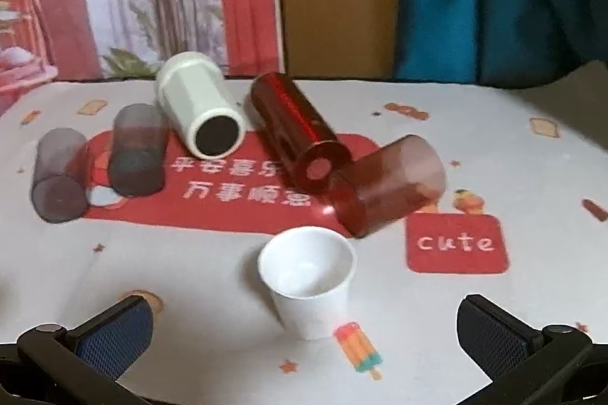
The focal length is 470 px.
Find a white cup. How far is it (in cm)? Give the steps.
Pixel: (308, 264)
Endpoints: (290, 229), (337, 326)
Apparent size = sqrt((337 - 290)^2 + (326 - 229)^2) = 108 px
Real size: about 8.1 cm
Depth = focal length * real size / apparent size = 470 * 8.1 / 108 = 35.2 cm
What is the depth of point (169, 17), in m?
0.85
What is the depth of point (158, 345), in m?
0.34
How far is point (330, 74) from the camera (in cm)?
84.4
